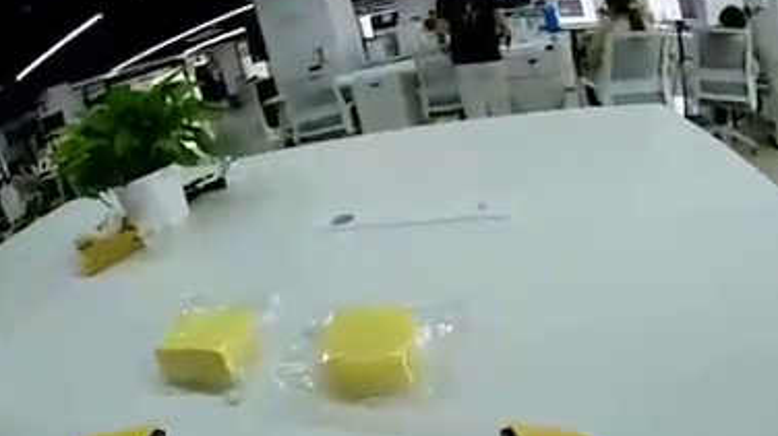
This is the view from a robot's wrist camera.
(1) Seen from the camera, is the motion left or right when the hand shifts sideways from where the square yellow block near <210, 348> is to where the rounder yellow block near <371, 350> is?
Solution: Right
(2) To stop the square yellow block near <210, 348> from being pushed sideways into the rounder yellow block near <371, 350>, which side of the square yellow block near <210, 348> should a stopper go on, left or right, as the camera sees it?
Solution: Right
